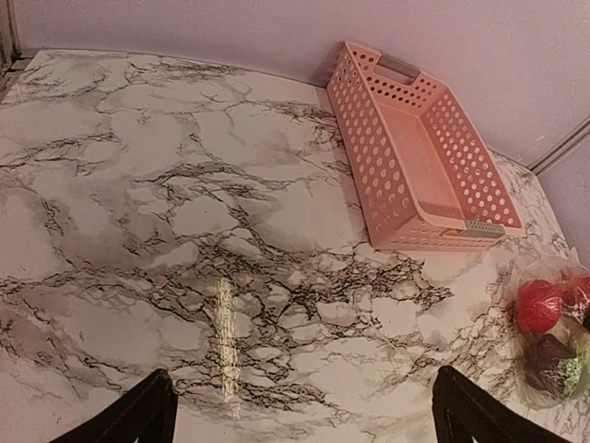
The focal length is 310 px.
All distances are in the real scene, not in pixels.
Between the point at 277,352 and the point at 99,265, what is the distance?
0.516 ft

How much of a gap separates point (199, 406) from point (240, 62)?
0.425 m

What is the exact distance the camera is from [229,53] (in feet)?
1.276

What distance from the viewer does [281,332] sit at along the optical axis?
242 millimetres

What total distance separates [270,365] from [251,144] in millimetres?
224

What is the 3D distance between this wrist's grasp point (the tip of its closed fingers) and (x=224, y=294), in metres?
0.159

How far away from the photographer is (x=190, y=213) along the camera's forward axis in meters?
0.261

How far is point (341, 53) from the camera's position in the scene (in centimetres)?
38.9

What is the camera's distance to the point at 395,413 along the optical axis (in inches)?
9.44

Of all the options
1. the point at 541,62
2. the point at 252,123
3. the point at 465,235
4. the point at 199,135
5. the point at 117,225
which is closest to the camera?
the point at 117,225

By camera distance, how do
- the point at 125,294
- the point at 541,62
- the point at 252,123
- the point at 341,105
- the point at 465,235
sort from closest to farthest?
the point at 125,294 → the point at 465,235 → the point at 252,123 → the point at 341,105 → the point at 541,62

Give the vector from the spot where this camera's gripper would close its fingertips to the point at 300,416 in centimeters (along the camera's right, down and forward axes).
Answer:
(-0.2, 9.4, 11.9)

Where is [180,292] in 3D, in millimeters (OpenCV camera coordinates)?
(-94, 50, 226)

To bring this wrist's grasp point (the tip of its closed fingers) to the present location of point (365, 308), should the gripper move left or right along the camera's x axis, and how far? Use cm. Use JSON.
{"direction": "right", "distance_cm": 6.0}

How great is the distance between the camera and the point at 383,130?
0.300 meters

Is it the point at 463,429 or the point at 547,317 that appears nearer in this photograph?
the point at 463,429

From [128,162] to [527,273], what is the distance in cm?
60.0

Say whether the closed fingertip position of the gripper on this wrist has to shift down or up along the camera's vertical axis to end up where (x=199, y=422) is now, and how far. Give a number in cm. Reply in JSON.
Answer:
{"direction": "down", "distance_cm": 8.5}

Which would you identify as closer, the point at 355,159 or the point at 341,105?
the point at 355,159

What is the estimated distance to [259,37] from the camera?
0.375 meters

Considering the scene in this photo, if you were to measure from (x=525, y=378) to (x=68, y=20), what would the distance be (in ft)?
2.627

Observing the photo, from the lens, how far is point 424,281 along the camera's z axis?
329 mm

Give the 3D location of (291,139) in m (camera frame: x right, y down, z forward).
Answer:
(-0.011, -0.102, 0.354)

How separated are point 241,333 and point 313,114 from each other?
291 millimetres

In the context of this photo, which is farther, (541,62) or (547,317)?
(541,62)

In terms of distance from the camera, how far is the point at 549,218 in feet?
1.986

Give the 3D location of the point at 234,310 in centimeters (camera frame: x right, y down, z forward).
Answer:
(-5.2, 6.5, 23.7)
